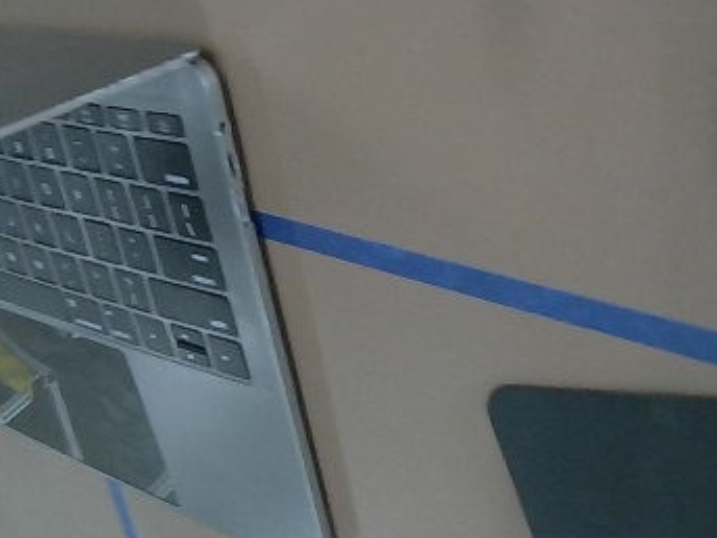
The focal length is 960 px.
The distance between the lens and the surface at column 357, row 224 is 27 centimeters.
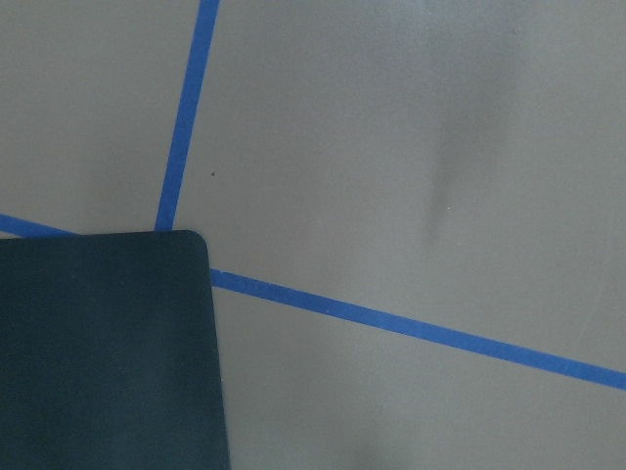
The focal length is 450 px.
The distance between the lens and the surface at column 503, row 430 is 27 centimeters.
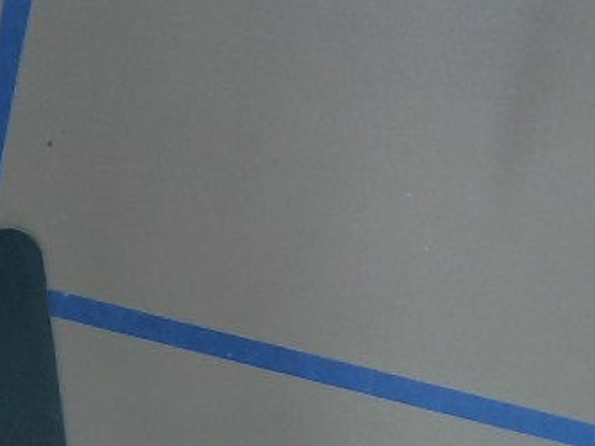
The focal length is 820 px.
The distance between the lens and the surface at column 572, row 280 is 30 centimeters.
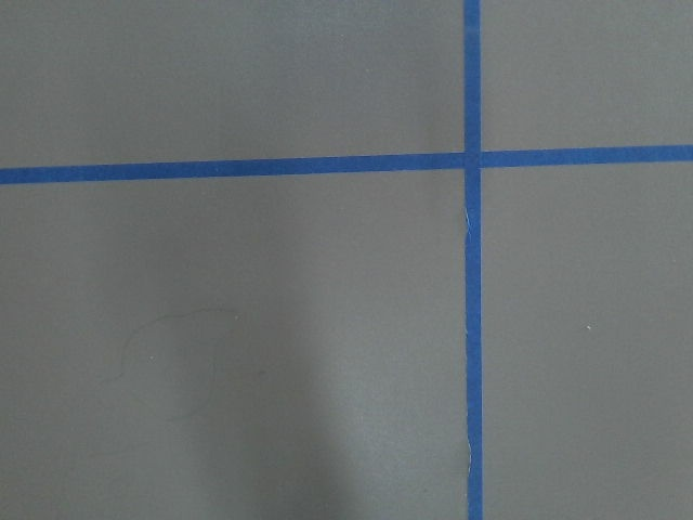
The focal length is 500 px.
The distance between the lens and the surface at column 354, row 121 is 31 centimeters.
